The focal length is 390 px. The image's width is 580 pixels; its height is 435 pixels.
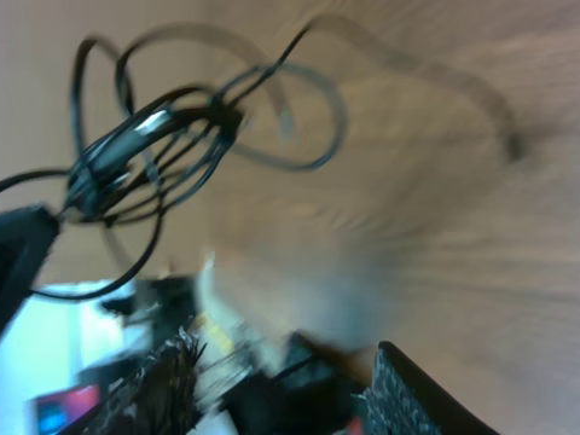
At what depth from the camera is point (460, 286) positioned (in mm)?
366

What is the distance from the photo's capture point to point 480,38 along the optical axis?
33.8 centimetres

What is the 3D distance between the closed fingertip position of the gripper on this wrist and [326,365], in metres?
0.452

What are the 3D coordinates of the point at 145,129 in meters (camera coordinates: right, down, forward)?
(-0.075, -0.046, 0.203)

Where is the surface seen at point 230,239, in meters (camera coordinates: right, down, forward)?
(-0.130, 0.049, 0.856)

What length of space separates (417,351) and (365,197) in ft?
0.594

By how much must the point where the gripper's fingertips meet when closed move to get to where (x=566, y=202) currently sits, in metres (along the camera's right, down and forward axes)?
(0.203, -0.045, 0.191)

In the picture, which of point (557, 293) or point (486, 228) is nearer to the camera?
point (557, 293)

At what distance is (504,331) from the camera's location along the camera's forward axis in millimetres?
331

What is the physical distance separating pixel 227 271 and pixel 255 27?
0.503 meters

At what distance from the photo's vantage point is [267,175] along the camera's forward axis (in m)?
0.694

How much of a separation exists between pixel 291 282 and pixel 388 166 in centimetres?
27.7

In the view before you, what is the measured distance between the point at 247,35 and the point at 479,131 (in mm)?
548

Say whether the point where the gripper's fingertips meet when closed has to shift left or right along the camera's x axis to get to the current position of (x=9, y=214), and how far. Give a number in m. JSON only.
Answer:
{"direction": "left", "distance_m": 0.142}

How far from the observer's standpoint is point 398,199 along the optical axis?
42.9cm

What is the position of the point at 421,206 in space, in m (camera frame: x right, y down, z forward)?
(0.134, -0.012, 0.401)

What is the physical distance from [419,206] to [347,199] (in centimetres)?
11.8

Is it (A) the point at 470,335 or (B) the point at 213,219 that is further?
(B) the point at 213,219

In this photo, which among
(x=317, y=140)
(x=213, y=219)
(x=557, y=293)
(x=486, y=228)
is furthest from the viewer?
(x=213, y=219)

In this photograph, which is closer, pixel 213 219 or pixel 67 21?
pixel 67 21

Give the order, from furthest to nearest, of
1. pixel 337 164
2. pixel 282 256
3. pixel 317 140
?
pixel 282 256
pixel 317 140
pixel 337 164

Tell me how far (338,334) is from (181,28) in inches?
29.12

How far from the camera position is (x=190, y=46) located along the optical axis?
2.906 feet

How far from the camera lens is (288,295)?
647 mm

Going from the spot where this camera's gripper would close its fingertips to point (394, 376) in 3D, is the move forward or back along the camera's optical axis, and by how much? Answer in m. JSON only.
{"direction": "back", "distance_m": 0.020}

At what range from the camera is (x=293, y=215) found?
2.048 feet

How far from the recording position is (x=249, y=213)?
768 millimetres
